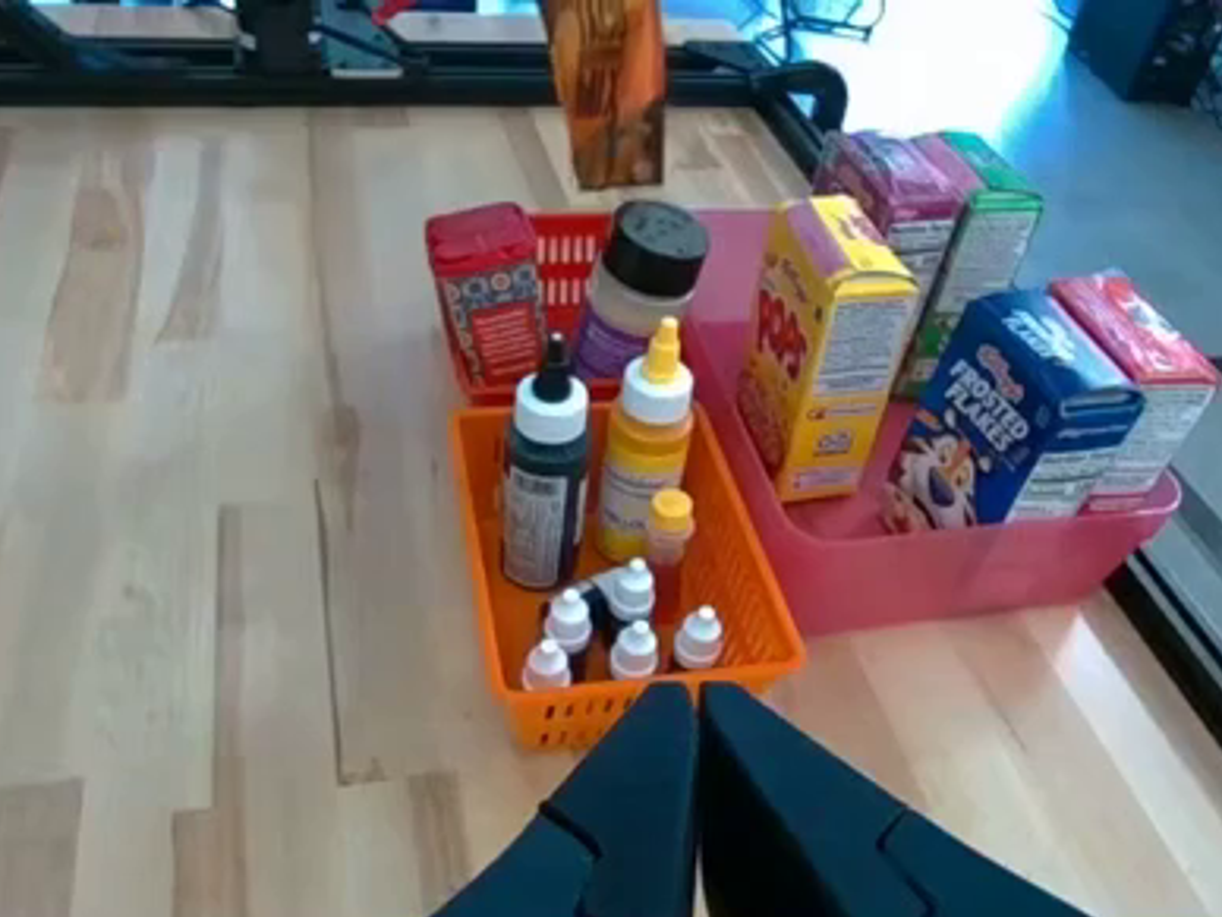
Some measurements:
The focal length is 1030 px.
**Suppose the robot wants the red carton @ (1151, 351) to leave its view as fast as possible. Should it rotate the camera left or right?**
Left

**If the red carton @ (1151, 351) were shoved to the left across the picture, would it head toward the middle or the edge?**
The middle

